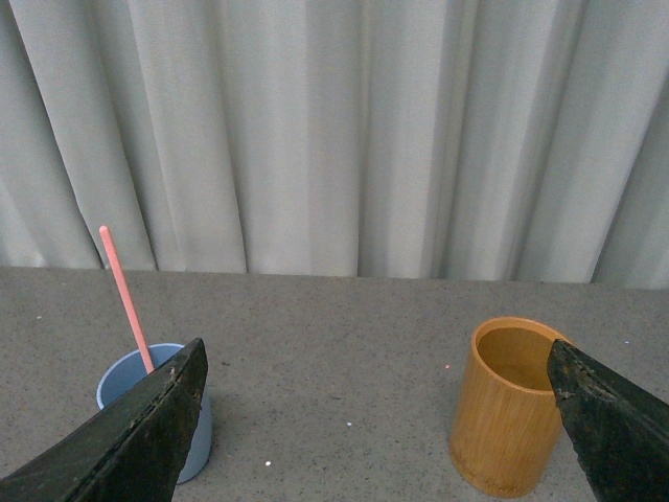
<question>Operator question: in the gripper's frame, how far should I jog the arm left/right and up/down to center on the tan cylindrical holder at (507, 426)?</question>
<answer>Right: 121 mm and down: 197 mm.</answer>
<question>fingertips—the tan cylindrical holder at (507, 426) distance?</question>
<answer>~265 mm.</answer>
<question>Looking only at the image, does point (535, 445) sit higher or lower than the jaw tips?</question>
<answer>Lower.</answer>
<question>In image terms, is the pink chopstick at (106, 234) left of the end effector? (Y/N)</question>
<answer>Y.</answer>
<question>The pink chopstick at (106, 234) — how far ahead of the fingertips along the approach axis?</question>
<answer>~197 mm.</answer>
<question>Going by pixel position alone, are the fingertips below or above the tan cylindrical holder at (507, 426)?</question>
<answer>Above.</answer>
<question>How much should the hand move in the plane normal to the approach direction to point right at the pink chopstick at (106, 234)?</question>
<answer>Left: 178 mm and down: 70 mm.</answer>
